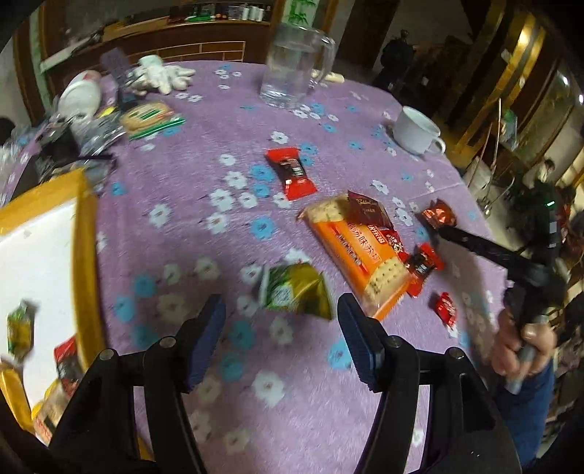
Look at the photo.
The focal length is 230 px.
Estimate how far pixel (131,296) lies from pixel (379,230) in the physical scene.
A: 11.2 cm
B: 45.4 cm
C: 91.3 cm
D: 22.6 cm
D
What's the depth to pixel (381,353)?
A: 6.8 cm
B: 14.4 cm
A
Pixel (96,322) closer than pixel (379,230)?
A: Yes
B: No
A
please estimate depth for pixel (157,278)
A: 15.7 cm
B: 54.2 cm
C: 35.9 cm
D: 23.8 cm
A
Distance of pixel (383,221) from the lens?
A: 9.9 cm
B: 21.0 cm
B
